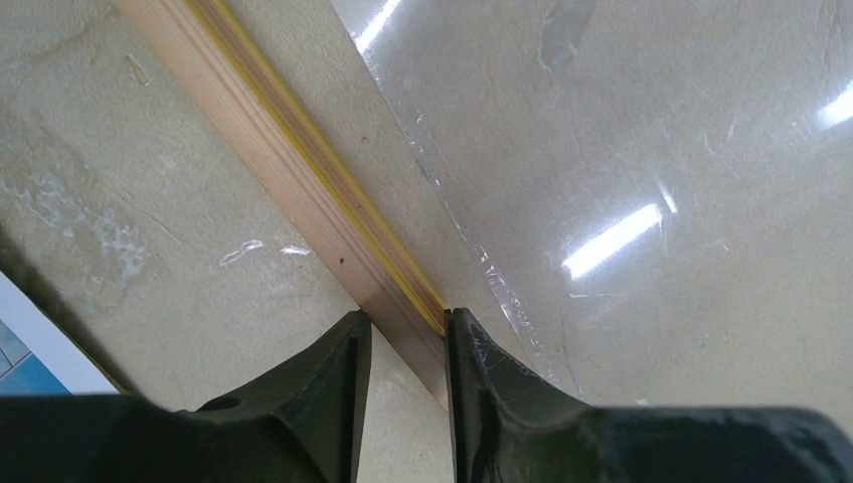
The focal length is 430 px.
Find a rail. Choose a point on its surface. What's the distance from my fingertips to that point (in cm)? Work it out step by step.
Where the fingertips would meet: at (410, 319), depth ≈ 14.8 cm
Rail: at (301, 171), depth ≈ 13.1 cm
Ahead = object depth - fingertip depth = 13.1 - 14.8 = -1.7 cm
Right of the fingertips ≈ -3.2 cm
Down from the fingertips ≈ -4.7 cm
Total distance = sqrt(ahead^2 + right^2 + down^2) = sqrt((-1.7)^2 + (-3.2)^2 + (-4.7)^2) = 5.9 cm
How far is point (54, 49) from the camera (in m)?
0.128
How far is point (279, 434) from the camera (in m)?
0.062
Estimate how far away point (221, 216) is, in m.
0.146
